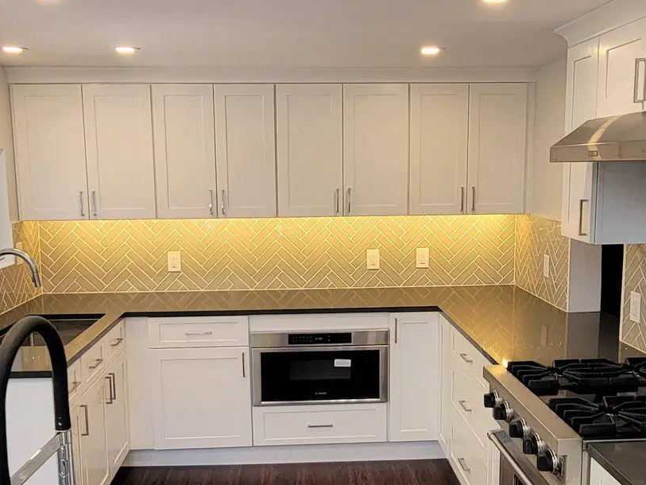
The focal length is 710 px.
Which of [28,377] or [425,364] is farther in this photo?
[425,364]

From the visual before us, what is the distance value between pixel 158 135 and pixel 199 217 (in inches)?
20.3

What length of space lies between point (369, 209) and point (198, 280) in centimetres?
117

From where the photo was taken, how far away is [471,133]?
4173 mm

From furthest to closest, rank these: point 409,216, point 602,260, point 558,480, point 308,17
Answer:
point 409,216 → point 602,260 → point 308,17 → point 558,480

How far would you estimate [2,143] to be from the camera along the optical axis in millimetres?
3922

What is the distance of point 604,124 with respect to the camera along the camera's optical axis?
2.47 m

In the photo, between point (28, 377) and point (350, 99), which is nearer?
point (28, 377)

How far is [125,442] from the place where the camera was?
3.87m

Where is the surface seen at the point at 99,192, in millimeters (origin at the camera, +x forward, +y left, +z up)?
(4106, 1282, 281)

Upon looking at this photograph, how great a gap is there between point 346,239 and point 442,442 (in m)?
1.36

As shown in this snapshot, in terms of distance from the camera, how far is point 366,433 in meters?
4.01

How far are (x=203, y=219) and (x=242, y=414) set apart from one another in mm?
1211

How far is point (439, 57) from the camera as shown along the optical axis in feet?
12.2

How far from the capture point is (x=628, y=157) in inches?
81.6

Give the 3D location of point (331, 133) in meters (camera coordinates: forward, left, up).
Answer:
(4.14, -0.05, 0.62)

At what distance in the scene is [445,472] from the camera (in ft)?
12.9

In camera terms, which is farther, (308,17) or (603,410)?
(308,17)

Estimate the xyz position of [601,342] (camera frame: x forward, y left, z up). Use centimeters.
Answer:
(310, -124, -44)

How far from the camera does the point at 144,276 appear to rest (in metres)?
4.43

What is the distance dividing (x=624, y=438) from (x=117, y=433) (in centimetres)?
261

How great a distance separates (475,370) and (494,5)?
1.56m

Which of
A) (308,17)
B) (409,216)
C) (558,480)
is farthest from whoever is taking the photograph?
(409,216)
